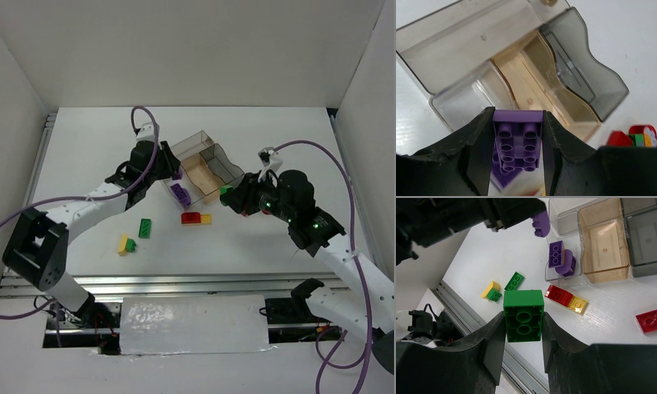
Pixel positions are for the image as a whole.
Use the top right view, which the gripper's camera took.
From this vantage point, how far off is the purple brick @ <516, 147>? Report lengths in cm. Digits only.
15.1
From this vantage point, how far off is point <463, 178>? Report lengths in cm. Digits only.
7.8
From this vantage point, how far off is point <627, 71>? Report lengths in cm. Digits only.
43.4
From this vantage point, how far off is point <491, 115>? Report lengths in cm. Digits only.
13.5
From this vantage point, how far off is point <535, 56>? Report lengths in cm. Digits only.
32.7
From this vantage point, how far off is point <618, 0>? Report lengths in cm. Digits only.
46.1
